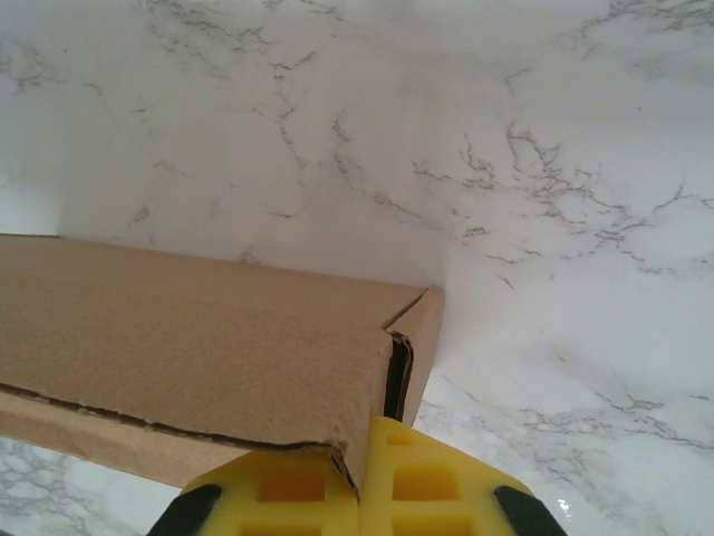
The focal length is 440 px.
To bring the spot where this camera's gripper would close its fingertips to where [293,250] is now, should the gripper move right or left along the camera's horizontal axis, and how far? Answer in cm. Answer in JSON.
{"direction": "left", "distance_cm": 4.0}

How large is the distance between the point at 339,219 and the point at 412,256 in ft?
0.16

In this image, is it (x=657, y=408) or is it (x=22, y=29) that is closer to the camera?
(x=657, y=408)

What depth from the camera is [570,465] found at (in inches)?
9.72

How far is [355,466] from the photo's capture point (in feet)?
0.23

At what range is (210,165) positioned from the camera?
0.29m

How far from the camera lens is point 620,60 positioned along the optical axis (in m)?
0.23

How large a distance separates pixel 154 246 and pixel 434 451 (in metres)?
0.28

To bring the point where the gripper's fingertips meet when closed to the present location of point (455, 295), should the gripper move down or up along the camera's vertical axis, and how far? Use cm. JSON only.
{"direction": "up", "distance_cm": 2.2}

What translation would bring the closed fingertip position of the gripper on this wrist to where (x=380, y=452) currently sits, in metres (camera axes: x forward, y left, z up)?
(-0.018, -0.004, 0.005)

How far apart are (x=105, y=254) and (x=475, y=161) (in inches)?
9.09

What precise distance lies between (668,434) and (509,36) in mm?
234

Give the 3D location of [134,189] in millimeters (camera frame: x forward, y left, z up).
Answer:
(305, 155, 58)

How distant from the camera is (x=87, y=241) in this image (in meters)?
0.31

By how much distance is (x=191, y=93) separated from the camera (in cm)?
29.1

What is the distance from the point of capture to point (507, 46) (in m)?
0.24

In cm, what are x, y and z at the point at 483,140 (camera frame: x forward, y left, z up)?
(24.9, -7.2, 7.5)

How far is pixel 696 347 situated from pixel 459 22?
219 millimetres

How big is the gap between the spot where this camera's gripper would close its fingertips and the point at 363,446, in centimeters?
1.7

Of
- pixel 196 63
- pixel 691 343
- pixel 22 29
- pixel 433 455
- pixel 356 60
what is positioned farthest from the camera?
pixel 22 29

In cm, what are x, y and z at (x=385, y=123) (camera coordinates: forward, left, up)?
(26.1, -1.7, 8.8)

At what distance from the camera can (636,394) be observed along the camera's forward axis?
9.34 inches

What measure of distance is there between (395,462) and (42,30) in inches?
15.59

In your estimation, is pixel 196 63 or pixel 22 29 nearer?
pixel 196 63

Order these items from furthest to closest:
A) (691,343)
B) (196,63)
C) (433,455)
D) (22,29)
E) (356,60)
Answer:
1. (22,29)
2. (196,63)
3. (356,60)
4. (691,343)
5. (433,455)

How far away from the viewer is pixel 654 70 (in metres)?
0.23

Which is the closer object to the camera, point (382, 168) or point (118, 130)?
point (382, 168)
